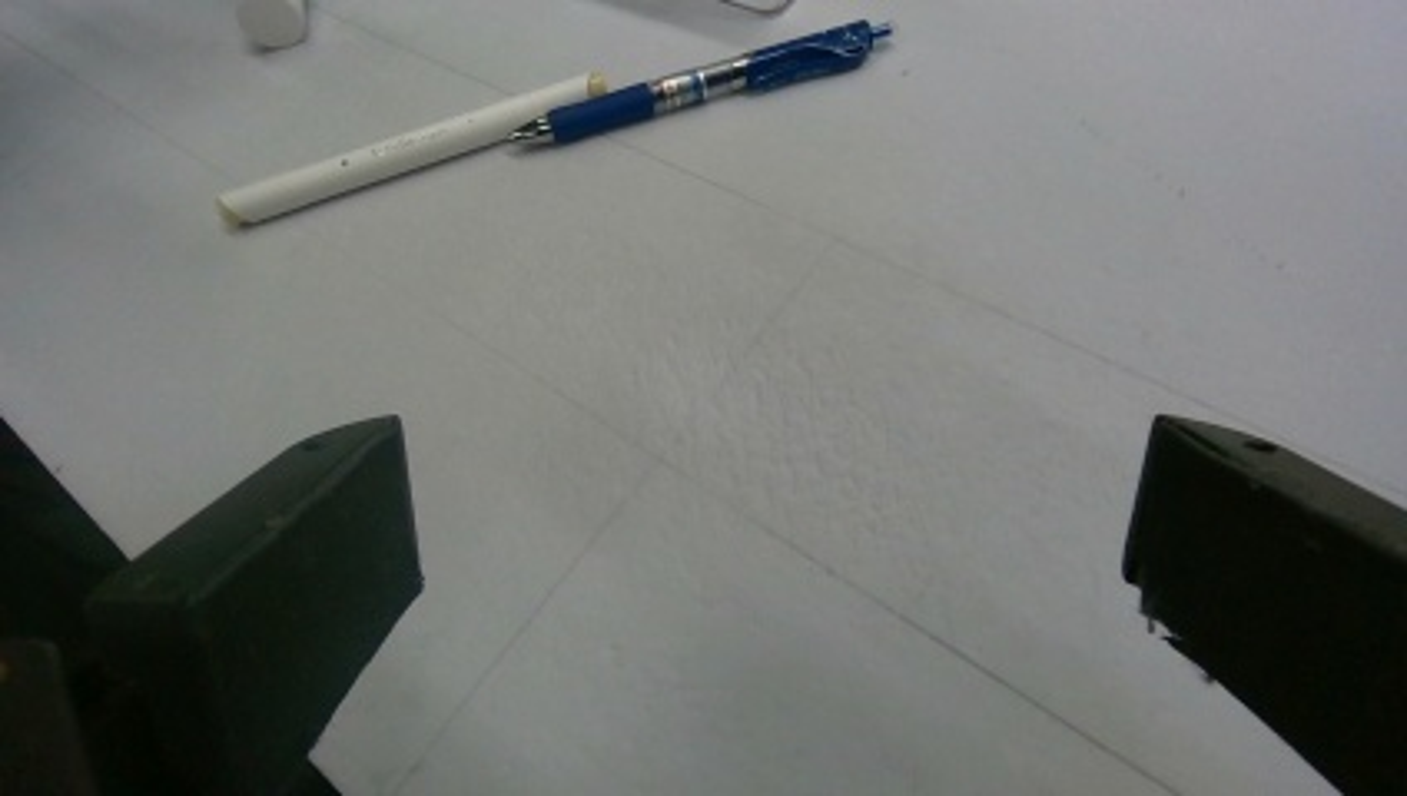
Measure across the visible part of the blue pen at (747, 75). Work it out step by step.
Real span ~ 14.3 cm
Endpoints: (520, 141), (887, 36)
Apparent span = sqrt((887 - 520)**2 + (141 - 36)**2) = 382 px
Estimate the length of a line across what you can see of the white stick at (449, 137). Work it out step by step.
Real span ~ 14.6 cm
Endpoints: (224, 213), (605, 86)
Apparent span = sqrt((605 - 224)**2 + (213 - 86)**2) = 402 px
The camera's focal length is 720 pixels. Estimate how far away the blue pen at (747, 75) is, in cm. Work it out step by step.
Depth = focal length * real span / apparent span = 720 * 14.3 / 382 = 27.0 cm
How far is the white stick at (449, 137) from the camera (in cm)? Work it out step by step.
Depth = focal length * real span / apparent span = 720 * 14.6 / 402 = 26.1 cm
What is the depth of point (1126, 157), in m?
0.231
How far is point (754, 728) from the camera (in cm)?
16.2
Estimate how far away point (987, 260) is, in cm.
21.7
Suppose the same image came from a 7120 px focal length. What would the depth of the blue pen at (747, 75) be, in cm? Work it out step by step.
Depth = focal length * real span / apparent span = 7120 * 14.3 / 382 = 266.5 cm
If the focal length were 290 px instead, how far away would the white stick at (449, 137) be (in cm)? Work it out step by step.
Depth = focal length * real span / apparent span = 290 * 14.6 / 402 = 10.5 cm
